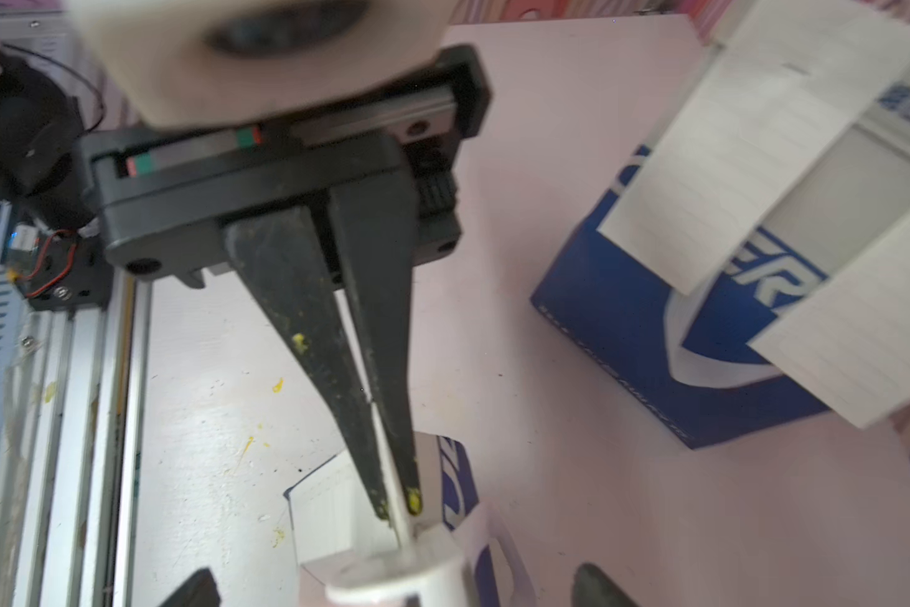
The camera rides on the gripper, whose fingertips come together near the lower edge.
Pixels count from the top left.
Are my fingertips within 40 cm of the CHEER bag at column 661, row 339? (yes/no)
Yes.
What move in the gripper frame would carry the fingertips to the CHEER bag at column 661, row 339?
Right by 20.4 cm / down by 5.2 cm / forward by 23.9 cm.
